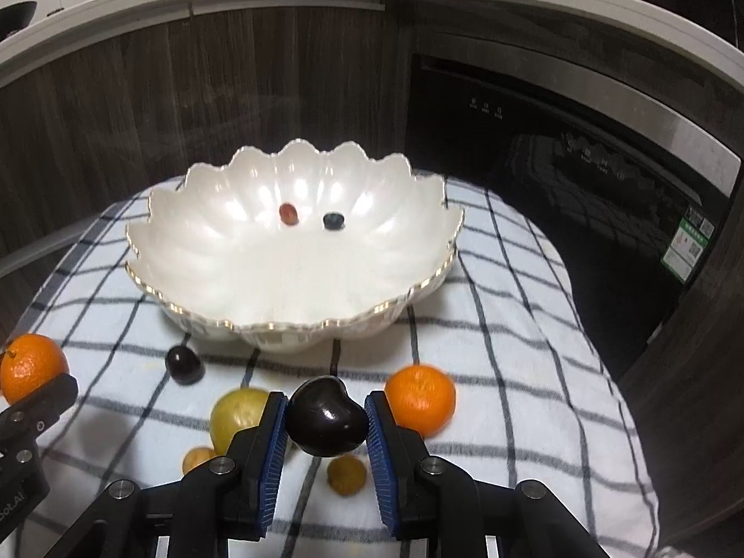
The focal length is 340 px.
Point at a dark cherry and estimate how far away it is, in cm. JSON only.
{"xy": [322, 418], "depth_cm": 10.5}
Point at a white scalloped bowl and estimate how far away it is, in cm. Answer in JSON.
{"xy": [218, 256], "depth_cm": 31.7}
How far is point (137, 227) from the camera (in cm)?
26.0
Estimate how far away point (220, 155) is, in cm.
55.2
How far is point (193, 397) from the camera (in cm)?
21.9
